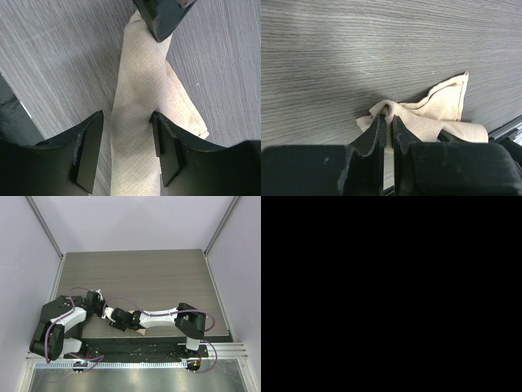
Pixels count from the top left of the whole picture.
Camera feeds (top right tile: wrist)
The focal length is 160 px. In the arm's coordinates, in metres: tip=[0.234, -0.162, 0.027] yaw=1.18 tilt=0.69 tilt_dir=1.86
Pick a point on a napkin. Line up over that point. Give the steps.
Napkin: at (440, 106)
Spot straight below the gripper: (381, 112)
Offset right in the picture ≈ 0.092 m
Offset up in the picture ≈ -0.021 m (as if seen from straight overhead; perspective puts the point's pixel above the landing spot)
Picture right, in the arm's axes = (cos(yaw), sin(yaw)) = (cos(1.18), sin(1.18)) = (0.381, 0.925)
Picture up, in the arm's axes = (-sin(yaw), cos(yaw)) = (-0.925, 0.381)
Move = offset right · picture right + offset up · picture up = 0.092 · (0.381, 0.925) + (-0.021) · (-0.925, 0.381) = (0.054, 0.077) m
Target = tip + move = (0.234, -0.162) + (0.054, 0.077) = (0.288, -0.085) m
Distance to move = √(0.054² + 0.077²) = 0.094 m
Lined up before moving (within 0.02 m)? 0.094 ≥ 0.02, so no
